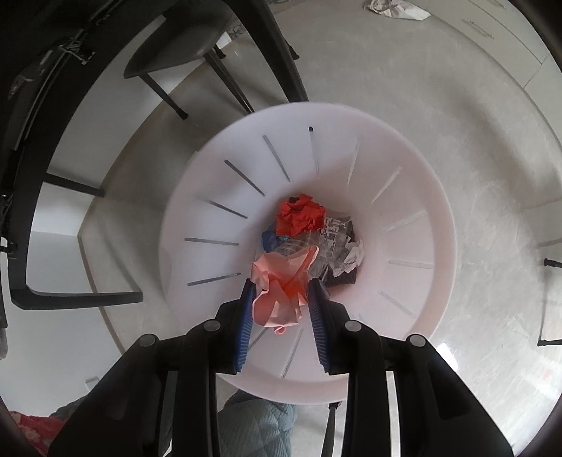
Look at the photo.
How much distance separates the camera from the spot at (194, 199)?

about 20 cm

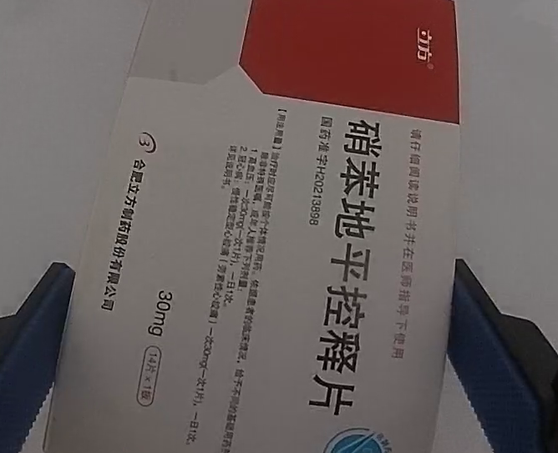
How much distance separates the camera from the spot at (447, 344)?

about 10 cm

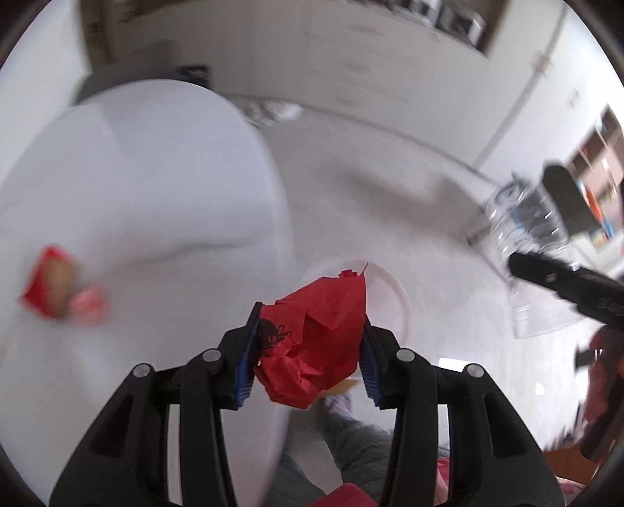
How much distance separates the camera from the spot at (469, 270)?

about 119 cm

